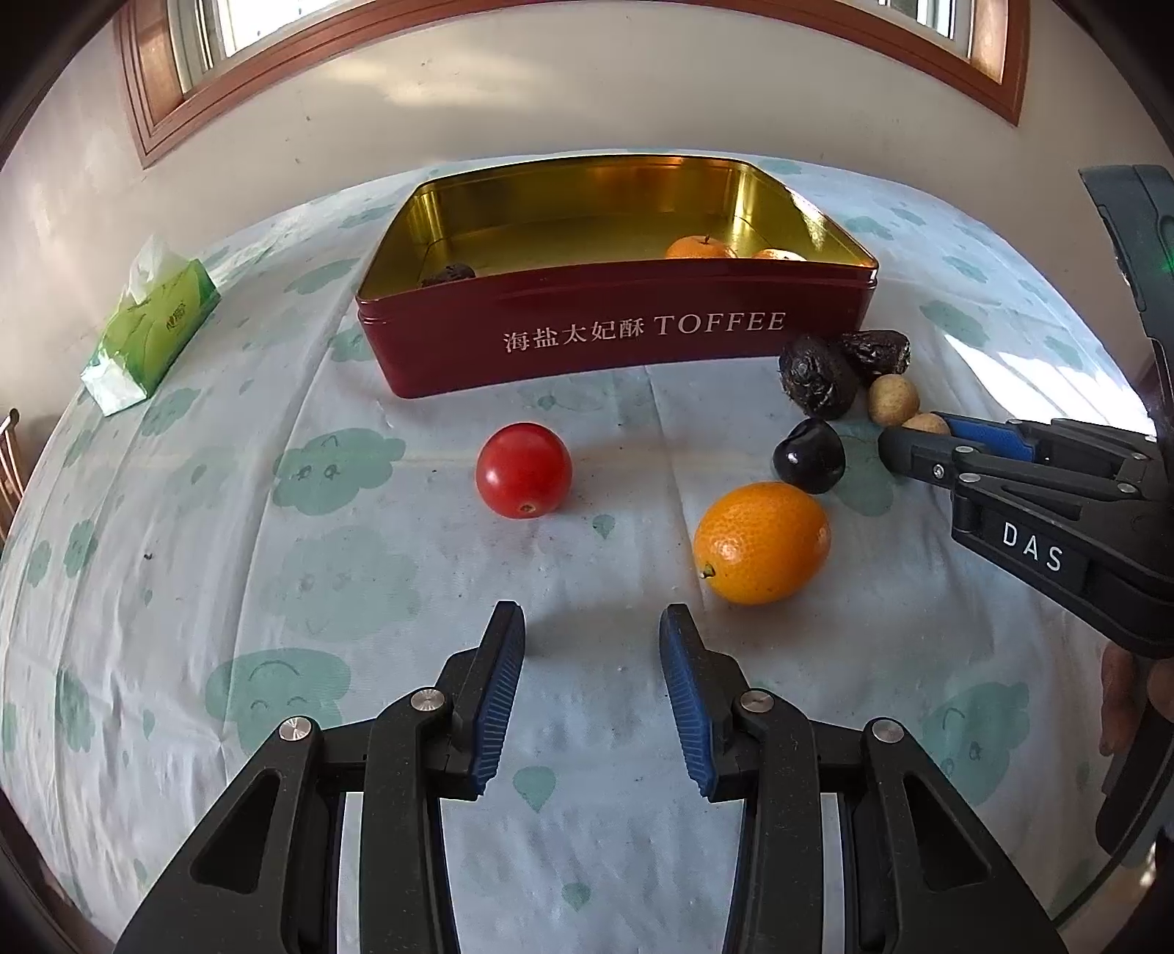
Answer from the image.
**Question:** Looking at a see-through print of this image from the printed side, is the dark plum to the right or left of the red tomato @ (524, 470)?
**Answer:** Right.

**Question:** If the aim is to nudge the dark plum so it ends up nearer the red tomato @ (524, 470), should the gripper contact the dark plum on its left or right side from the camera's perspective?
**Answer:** Right.

